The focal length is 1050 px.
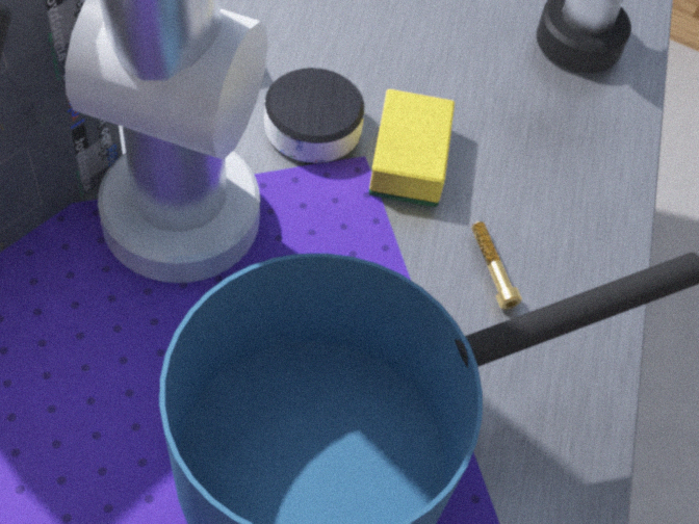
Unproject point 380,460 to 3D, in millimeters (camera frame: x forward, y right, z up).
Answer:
(743, 22, -141)

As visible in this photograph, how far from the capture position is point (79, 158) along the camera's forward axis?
2.673 feet

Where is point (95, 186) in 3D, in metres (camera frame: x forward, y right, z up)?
(0.855, -0.207, 0.061)

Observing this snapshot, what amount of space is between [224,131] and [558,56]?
1.351 ft

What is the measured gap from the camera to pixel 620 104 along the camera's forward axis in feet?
3.163

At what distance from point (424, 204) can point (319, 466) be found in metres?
0.252

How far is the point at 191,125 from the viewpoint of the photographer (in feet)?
2.189

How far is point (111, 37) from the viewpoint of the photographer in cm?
64.7

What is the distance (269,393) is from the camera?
2.506 feet

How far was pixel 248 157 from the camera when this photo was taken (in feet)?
2.919

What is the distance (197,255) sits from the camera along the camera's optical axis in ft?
2.587

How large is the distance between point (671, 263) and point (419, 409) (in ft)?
0.685

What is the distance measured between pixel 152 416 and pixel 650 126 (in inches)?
20.44

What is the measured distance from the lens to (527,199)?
89.2 centimetres

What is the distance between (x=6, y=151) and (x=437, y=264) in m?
0.340

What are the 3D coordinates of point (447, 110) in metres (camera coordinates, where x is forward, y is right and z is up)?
(0.890, 0.084, 0.129)

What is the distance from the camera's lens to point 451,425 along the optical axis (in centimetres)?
72.2
